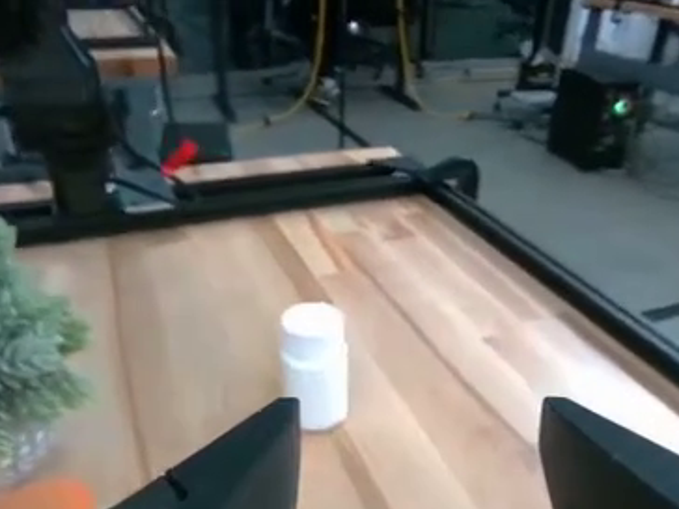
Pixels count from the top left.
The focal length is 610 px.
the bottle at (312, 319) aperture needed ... 3.7 cm
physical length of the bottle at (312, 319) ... 7.8 cm
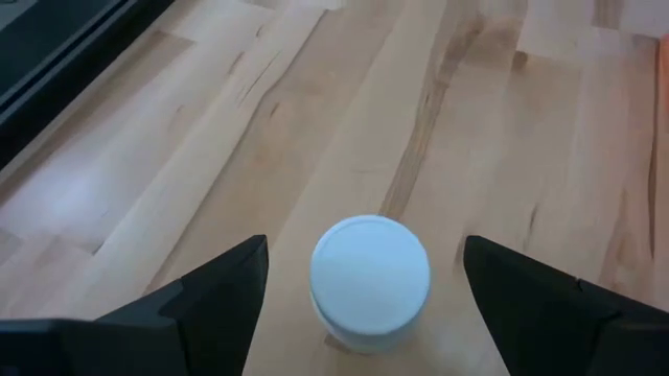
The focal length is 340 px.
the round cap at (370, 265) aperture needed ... 3.5 cm
